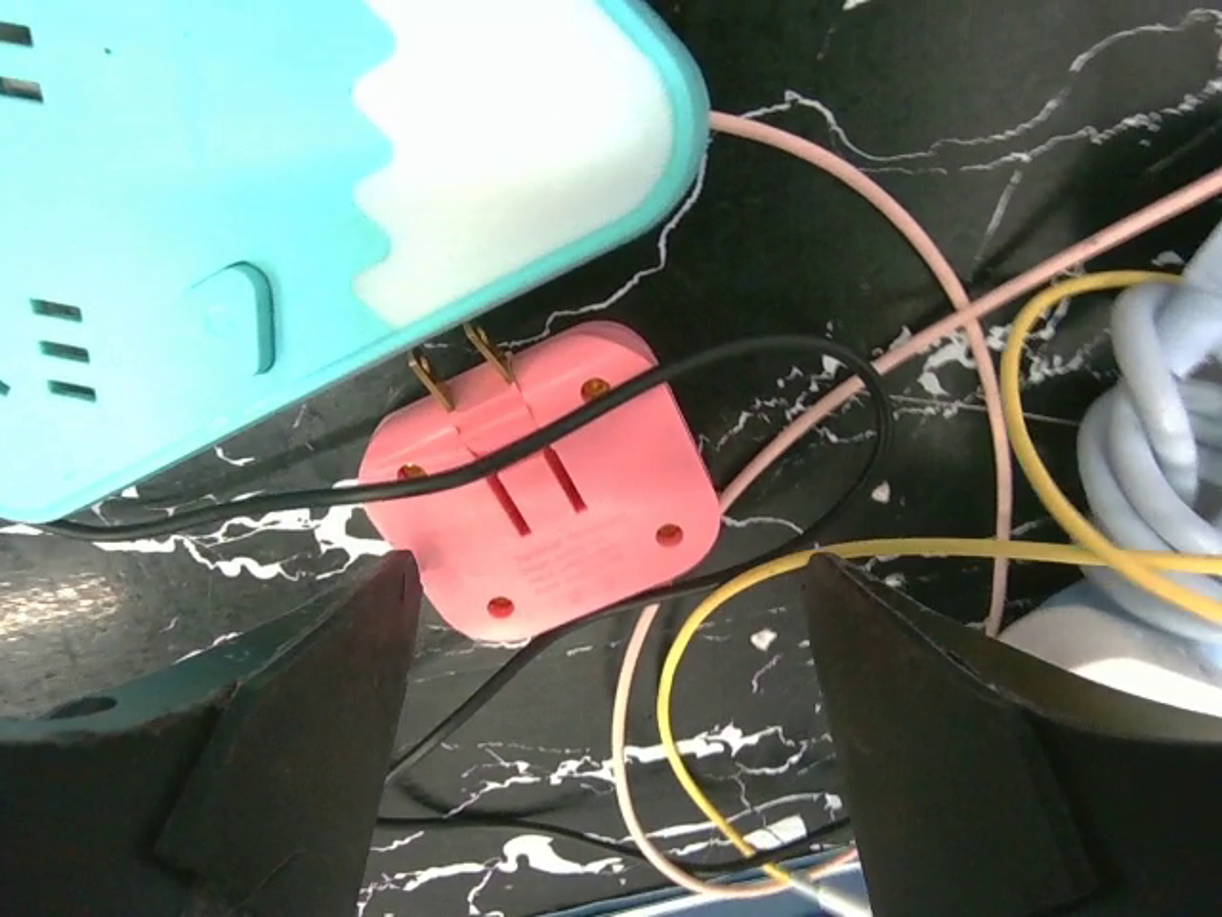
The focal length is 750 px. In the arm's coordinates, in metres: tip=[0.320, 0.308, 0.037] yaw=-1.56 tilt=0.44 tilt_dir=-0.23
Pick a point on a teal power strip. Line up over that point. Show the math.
Teal power strip: at (193, 253)
Going straight down, the gripper lands at: (606, 545)
Error right in the picture ≈ -0.057 m
Error up in the picture ≈ 0.065 m
Picture right, in the arm's axes = (cos(yaw), sin(yaw)) = (cos(-1.56), sin(-1.56)) = (0.011, -1.000)
Picture up, in the arm's axes = (-sin(yaw), cos(yaw)) = (1.000, 0.011)
Move = error right · picture right + error up · picture up = -0.057 · (0.011, -1.000) + 0.065 · (1.000, 0.011) = (0.064, 0.058) m
Target = tip + move = (0.320, 0.308) + (0.064, 0.058) = (0.384, 0.366) m
Distance to move = √(0.064² + 0.058²) = 0.086 m
Lined up before moving (within 0.02 m)? 0.086 ≥ 0.02, so no
